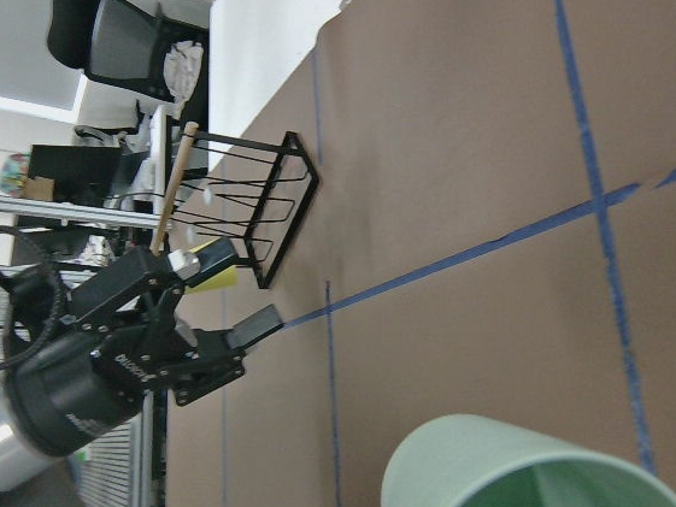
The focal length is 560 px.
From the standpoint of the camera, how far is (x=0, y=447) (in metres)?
0.350

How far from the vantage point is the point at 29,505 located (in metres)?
0.391

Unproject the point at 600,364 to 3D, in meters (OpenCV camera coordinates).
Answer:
(0.170, 0.072, 0.358)

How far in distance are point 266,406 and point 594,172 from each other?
1.433 ft

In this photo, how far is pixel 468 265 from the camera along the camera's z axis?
0.448 meters

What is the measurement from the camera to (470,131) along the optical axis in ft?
1.514

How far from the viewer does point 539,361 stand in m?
0.391

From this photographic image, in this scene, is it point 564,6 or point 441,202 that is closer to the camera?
point 564,6

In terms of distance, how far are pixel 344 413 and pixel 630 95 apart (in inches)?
14.37

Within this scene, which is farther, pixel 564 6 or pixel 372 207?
pixel 372 207

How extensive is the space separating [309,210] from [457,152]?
206 millimetres

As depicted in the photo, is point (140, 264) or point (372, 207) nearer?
point (140, 264)

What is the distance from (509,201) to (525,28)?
136 millimetres

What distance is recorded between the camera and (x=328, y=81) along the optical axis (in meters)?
0.621

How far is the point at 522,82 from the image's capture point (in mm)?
428

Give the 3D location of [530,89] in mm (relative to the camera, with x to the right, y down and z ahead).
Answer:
(146, -124, 422)

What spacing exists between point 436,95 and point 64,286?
1.105ft

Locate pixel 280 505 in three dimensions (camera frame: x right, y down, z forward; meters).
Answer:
(-0.063, 0.274, 0.601)

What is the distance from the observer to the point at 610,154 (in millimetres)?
369

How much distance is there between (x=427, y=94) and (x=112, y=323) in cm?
32.6

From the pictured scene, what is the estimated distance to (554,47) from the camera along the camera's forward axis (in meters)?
0.411

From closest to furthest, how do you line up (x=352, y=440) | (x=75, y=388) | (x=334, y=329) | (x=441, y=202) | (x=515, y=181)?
(x=75, y=388)
(x=515, y=181)
(x=441, y=202)
(x=352, y=440)
(x=334, y=329)

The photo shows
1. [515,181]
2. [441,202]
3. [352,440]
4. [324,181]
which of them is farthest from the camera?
[324,181]
